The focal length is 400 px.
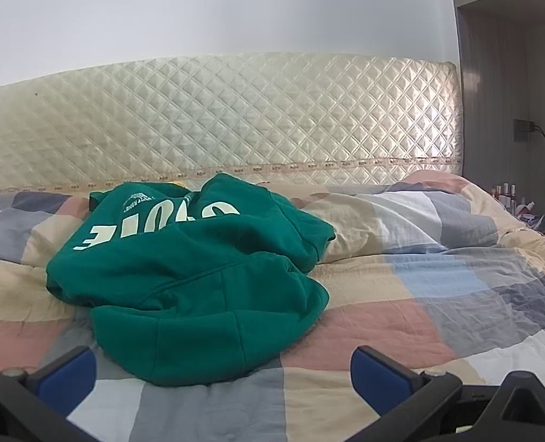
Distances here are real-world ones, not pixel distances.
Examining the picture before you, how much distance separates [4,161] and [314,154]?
3.323 feet

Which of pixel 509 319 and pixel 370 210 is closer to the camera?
pixel 509 319

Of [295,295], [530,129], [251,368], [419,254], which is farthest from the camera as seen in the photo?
[530,129]

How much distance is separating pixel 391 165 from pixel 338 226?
552 mm

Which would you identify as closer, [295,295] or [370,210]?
[295,295]

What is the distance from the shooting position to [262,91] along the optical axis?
1183mm

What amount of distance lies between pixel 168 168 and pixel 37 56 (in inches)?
25.48

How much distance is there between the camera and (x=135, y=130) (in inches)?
44.90

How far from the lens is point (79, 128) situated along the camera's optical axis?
111.1 cm

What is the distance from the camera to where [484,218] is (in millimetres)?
873

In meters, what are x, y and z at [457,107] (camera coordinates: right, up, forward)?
(0.691, 0.425, 1.321)

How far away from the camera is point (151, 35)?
46.91 inches

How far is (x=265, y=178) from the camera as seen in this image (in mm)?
1227

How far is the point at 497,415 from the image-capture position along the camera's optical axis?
65 millimetres

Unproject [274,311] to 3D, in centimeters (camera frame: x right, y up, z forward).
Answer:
(0.3, -11.4, 49.4)

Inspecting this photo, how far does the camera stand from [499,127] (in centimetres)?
139.3

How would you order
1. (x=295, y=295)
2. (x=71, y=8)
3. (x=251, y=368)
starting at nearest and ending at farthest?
(x=251, y=368)
(x=295, y=295)
(x=71, y=8)

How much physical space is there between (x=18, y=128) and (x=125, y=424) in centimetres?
111.9

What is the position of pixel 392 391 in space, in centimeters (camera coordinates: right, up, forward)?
(3.5, -4.7, 10.1)

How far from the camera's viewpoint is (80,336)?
1.701 ft

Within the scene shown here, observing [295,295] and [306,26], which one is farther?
[306,26]

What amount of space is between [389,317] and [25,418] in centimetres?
59.5

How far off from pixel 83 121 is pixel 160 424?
3.395 feet
